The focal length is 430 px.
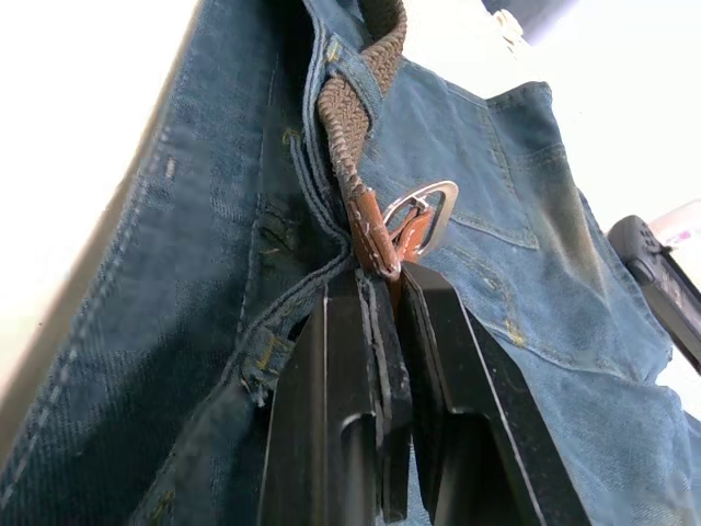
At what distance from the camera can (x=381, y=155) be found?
20.5cm

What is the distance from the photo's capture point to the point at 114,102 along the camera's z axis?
0.13m

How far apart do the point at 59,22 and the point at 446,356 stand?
0.15m

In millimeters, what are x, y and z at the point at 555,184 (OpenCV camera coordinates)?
(159, -56, 323)

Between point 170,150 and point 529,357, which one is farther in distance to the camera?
point 529,357

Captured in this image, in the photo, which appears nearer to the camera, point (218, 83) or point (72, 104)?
point (72, 104)

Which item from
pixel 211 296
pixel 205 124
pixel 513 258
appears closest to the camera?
pixel 211 296

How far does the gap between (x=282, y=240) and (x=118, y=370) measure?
0.178ft

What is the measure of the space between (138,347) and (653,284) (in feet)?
1.40

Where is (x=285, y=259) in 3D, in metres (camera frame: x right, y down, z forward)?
(-0.018, 0.000, 0.121)

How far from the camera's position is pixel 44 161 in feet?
0.35

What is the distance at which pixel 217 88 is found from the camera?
0.15 metres

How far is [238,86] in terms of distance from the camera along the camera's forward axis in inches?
6.35

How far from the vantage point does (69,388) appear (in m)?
0.08

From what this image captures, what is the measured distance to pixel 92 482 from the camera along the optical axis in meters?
0.08

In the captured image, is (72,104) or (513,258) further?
(513,258)

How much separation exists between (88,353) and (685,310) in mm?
471

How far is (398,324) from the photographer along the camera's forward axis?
0.257 ft

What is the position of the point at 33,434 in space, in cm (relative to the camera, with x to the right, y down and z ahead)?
(-5.8, 3.3, 7.7)

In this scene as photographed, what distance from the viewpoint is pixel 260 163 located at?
0.463ft

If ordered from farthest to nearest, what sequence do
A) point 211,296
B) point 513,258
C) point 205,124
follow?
point 513,258 → point 205,124 → point 211,296

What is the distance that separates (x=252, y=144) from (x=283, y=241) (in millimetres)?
44
